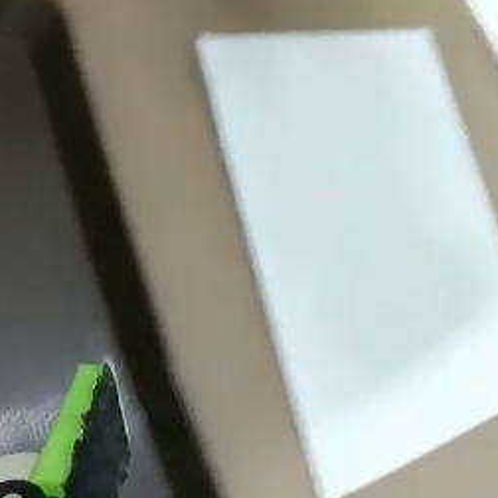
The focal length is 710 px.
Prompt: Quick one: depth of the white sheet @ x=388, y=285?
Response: about 46.4 cm

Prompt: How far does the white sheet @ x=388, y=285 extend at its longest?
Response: about 29.9 cm

